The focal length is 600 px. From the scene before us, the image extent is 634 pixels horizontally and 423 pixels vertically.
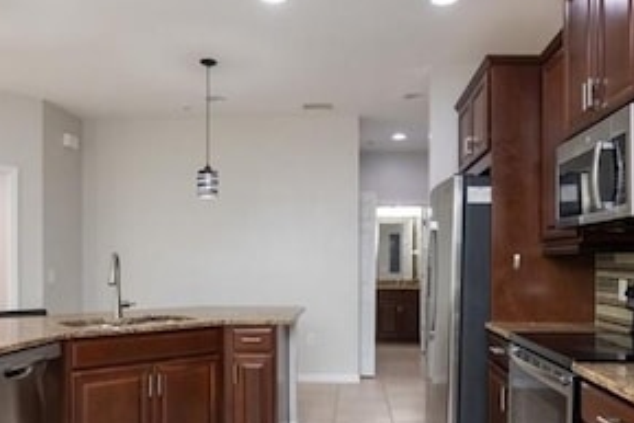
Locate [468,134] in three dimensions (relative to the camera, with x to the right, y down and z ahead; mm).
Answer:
(1037, -506, 4169)

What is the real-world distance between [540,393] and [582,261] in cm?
136

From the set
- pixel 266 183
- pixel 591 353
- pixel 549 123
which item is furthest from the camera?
pixel 266 183

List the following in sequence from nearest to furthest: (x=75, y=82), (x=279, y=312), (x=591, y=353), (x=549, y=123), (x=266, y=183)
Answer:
(x=591, y=353), (x=549, y=123), (x=279, y=312), (x=75, y=82), (x=266, y=183)

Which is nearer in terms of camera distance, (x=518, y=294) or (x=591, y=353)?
(x=591, y=353)

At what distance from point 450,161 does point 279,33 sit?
1.62 m

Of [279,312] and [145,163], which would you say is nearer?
[279,312]

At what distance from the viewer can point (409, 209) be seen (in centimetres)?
892

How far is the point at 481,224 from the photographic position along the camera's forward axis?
356 centimetres

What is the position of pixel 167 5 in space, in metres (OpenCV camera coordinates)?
(-0.88, -1.20, 3.71)

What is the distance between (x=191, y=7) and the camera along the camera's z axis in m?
3.75

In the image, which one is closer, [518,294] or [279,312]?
[518,294]

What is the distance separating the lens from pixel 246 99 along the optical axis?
19.3 feet

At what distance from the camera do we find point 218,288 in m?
6.42

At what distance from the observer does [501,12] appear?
3741 mm

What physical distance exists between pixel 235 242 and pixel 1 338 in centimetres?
374

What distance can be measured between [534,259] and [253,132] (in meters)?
3.76

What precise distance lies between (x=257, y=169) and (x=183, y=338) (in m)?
3.12

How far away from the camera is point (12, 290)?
553 cm

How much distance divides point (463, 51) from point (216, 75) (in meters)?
2.00

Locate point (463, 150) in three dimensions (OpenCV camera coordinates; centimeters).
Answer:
(104, -42, 431)

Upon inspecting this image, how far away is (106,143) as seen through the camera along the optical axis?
21.8ft

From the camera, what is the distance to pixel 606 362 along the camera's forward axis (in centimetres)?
195
